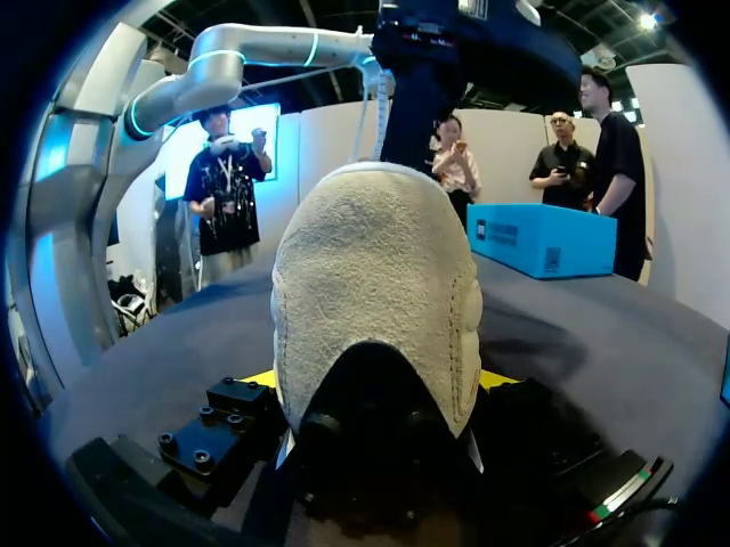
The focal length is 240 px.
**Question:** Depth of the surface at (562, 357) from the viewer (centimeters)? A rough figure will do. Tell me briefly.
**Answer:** 16 cm.

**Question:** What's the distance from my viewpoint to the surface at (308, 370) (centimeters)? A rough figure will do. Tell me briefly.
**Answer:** About 7 cm from the camera.

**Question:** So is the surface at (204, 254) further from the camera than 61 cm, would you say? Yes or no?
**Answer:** Yes

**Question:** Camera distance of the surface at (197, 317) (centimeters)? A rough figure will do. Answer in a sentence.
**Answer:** I'd say 25 cm.

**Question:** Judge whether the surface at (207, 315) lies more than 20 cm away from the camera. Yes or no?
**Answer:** Yes

